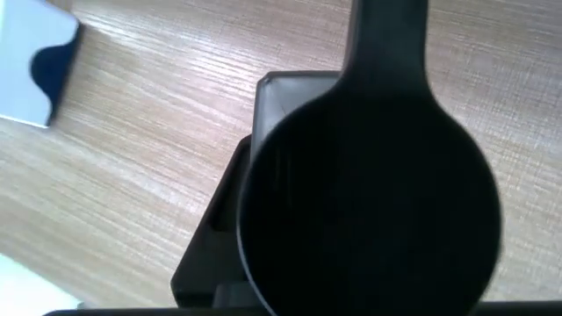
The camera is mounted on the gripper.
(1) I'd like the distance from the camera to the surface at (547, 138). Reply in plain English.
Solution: Its depth is about 19.1 cm.
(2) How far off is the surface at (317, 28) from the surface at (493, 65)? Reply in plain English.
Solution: They're about 12.9 cm apart.
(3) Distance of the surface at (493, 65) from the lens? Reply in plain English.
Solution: 20.0 cm from the camera.
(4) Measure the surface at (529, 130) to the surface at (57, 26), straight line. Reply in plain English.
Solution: I get 38.1 cm.
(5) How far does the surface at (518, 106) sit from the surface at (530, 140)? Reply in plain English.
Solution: About 2.5 cm apart.
